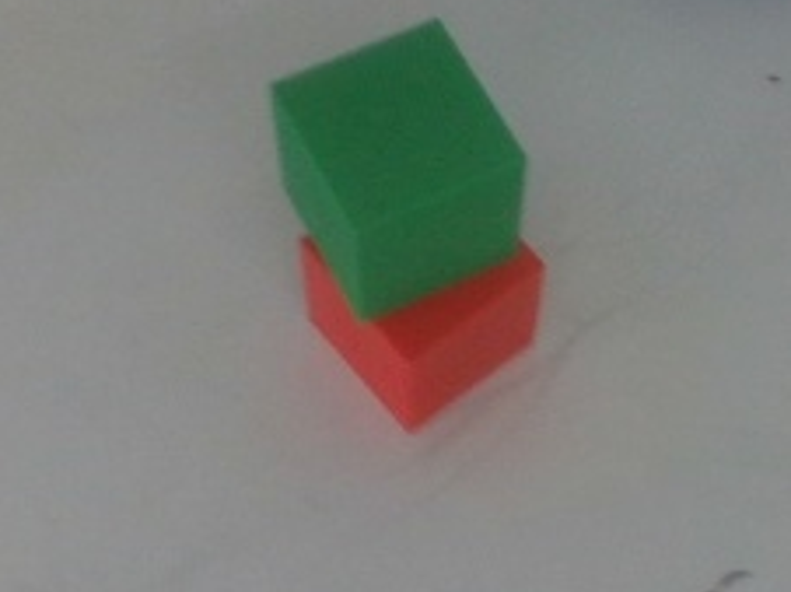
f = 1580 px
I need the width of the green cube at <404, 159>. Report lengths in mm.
60mm.
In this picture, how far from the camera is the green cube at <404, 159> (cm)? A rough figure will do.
40cm.
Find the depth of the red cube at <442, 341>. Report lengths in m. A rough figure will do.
0.44m.
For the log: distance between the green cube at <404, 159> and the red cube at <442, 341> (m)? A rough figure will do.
0.06m.
